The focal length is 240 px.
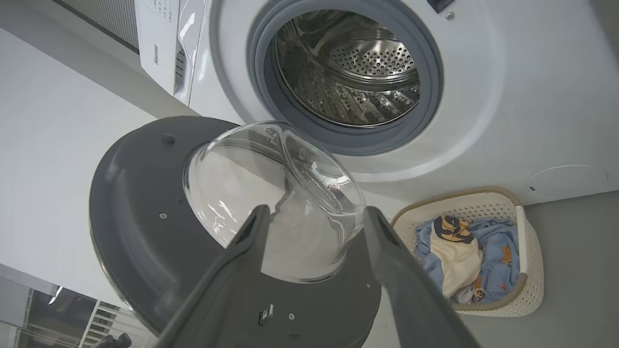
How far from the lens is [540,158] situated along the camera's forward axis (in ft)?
1.154

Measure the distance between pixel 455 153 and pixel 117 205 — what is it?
48.1cm

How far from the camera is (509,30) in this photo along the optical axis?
9.15 inches

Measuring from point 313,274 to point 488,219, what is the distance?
0.418 meters

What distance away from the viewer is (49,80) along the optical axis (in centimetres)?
82.3

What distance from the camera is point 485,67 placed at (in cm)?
28.5

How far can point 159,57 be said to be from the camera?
0.476 meters

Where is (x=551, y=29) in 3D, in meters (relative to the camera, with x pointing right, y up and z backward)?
(0.237, 0.138, -0.217)

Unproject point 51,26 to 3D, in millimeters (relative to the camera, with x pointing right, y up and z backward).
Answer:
(-1049, 601, -921)

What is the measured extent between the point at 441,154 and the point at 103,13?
1.440 m

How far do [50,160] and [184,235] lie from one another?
37.50 inches

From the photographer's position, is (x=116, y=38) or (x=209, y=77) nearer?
(x=209, y=77)

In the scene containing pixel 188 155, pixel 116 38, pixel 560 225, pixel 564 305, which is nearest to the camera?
pixel 188 155

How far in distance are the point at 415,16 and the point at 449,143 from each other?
22.9cm

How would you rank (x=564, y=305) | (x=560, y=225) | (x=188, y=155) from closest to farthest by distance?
(x=188, y=155) < (x=564, y=305) < (x=560, y=225)

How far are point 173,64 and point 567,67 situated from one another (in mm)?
598

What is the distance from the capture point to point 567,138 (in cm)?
30.7

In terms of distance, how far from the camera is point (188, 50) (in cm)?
42.3

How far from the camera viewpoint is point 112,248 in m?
0.202

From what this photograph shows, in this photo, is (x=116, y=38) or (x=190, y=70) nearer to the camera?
(x=190, y=70)

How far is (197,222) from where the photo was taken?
0.243 m

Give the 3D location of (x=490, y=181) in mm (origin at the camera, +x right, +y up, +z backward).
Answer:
(338, -18, -434)

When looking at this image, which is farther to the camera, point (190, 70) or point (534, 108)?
point (190, 70)
